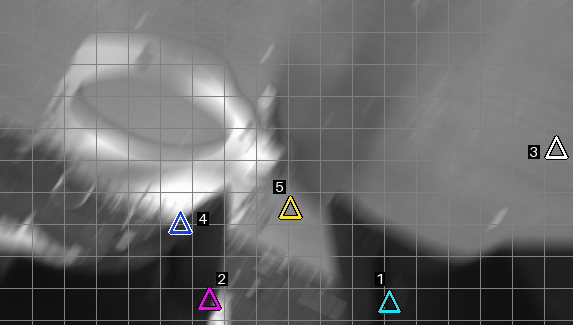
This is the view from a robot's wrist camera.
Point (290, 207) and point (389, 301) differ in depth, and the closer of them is point (389, 301).
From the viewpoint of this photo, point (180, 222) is 104 mm away.
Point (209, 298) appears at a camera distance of 110 mm.
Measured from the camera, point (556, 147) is 143 mm away.
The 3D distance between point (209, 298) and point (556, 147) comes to 177 mm.
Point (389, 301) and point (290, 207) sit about 126 mm from each other.
